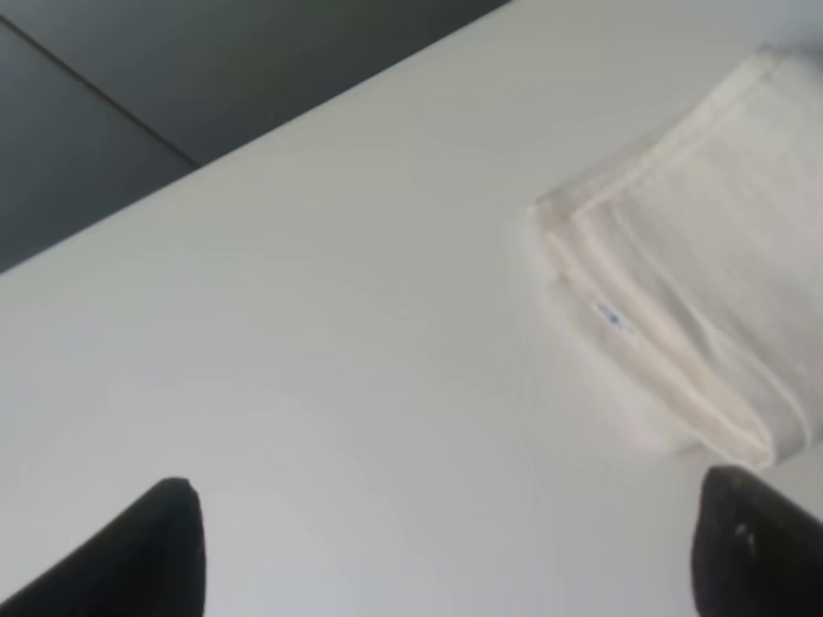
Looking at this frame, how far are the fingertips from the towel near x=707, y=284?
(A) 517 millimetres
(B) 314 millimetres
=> B
